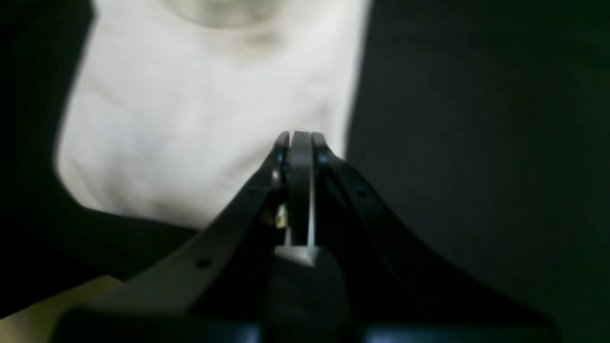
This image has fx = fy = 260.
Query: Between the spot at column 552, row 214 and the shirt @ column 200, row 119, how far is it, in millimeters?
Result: 262mm.
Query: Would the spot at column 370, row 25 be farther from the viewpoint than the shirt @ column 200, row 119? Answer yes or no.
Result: No.
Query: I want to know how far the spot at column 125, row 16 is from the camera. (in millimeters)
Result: 230mm.
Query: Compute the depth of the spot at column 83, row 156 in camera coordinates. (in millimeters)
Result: 257mm.
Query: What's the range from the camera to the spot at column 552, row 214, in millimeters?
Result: 166mm.
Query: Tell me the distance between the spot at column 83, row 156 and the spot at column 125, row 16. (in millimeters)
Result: 139mm.
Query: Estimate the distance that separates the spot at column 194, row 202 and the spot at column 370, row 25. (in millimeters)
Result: 198mm.
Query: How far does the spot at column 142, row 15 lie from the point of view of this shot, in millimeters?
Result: 225mm.
